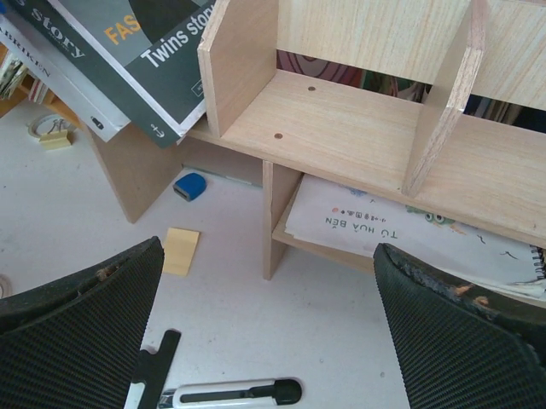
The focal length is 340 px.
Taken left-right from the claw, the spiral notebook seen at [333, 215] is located 74mm to the right.
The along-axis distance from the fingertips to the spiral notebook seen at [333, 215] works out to 175mm.
